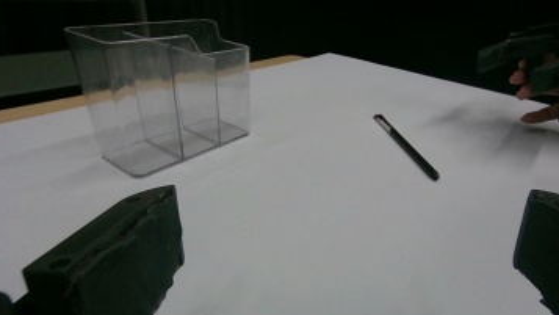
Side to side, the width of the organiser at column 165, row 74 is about thirteen centimetres.
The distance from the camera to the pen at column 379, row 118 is forty-two centimetres.
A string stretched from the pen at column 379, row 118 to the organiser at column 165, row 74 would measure twenty-five centimetres.
